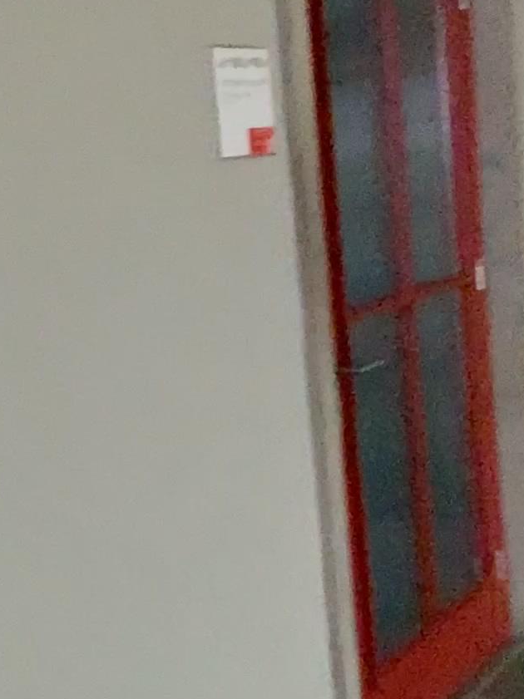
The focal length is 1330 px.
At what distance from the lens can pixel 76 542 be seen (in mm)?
2150

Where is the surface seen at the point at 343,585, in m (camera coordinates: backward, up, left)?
(-2.97, -0.52, -0.18)

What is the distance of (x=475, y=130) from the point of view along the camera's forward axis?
3.81m

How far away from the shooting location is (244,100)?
2632 mm

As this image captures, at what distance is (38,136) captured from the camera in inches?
81.8

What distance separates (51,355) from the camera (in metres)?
2.10

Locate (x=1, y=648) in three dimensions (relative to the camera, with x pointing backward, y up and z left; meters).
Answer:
(-1.99, -0.45, 0.39)

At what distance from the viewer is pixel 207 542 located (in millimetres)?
2494

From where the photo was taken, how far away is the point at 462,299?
12.6 ft

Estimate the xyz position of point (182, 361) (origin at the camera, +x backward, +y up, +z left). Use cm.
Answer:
(-243, -2, 15)

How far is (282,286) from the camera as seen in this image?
108 inches

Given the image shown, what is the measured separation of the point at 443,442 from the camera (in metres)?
3.88
